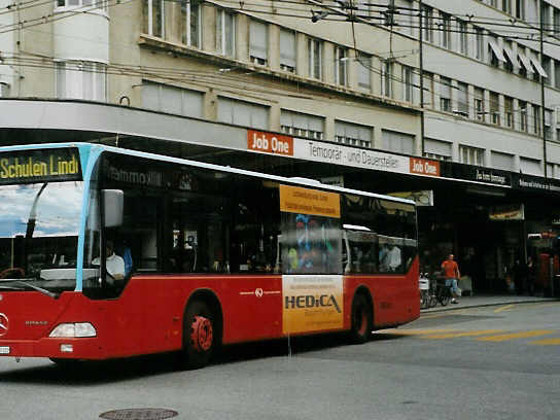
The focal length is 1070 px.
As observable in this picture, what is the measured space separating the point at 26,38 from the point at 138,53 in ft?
13.0

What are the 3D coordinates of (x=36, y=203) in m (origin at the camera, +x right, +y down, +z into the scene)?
(-2.92, -0.08, 12.73)

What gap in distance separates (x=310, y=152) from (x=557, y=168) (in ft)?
40.4

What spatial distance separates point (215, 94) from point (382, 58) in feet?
39.5

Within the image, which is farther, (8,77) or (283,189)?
(8,77)

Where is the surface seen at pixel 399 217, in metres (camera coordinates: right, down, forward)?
(2.38, 0.15, 21.52)

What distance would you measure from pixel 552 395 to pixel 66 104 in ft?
53.8

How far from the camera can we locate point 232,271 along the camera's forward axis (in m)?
15.6

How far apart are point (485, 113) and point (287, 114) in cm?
1549

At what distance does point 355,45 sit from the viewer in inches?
1661

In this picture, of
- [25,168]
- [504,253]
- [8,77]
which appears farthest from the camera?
[504,253]

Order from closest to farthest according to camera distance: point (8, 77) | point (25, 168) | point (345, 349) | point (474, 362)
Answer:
point (25, 168), point (474, 362), point (345, 349), point (8, 77)

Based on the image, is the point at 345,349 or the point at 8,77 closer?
the point at 345,349

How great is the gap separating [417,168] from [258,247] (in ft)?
68.9

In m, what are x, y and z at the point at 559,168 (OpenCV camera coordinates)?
(10.18, -1.53, 39.79)

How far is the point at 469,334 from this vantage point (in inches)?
873

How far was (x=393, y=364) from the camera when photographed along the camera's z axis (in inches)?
603

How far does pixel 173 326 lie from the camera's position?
1412 cm

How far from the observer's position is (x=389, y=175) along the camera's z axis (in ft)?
116

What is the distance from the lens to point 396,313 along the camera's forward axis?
2135 cm

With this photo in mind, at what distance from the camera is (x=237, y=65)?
3470 centimetres

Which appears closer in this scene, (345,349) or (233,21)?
(345,349)

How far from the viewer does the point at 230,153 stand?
29.5 meters
